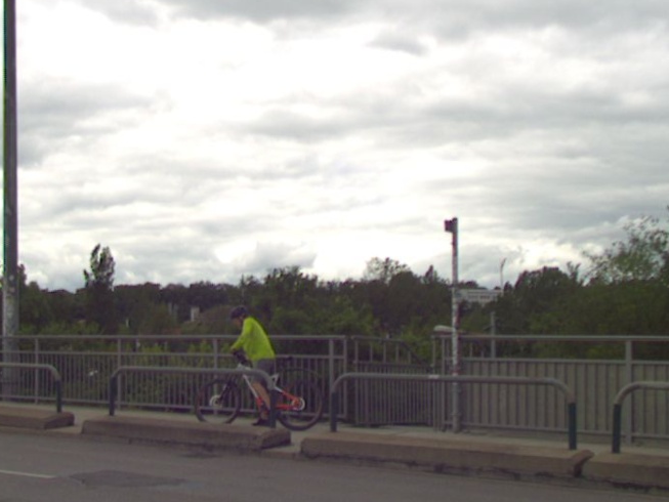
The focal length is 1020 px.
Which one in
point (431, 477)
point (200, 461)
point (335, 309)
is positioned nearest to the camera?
point (431, 477)

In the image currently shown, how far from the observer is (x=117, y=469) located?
1080 cm

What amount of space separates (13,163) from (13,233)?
1.43m

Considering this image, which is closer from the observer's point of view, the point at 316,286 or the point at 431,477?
the point at 431,477

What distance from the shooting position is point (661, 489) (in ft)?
32.6

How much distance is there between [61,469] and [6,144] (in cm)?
1143

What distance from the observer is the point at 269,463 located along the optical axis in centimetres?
1191

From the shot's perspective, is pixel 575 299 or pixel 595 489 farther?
pixel 575 299

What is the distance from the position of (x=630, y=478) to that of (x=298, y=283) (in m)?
21.4

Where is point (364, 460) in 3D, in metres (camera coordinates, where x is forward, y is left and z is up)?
(11.66, -0.31, -2.31)

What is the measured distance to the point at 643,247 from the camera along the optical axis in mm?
55803

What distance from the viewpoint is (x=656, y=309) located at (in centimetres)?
5300

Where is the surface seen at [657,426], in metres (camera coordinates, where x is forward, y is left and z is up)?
(13.00, -3.85, -2.09)

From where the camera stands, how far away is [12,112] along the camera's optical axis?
20.8 meters

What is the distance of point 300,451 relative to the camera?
491 inches

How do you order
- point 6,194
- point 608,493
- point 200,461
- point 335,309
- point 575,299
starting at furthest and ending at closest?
point 575,299 → point 335,309 → point 6,194 → point 200,461 → point 608,493

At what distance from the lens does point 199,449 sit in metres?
13.0

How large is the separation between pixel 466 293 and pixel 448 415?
1.67 m

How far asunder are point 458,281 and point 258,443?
3746 mm

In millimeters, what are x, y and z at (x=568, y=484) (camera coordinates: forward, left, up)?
(10396, -2264, -2242)

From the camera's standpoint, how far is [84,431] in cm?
1462

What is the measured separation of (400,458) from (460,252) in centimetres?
392

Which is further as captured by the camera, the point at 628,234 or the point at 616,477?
the point at 628,234
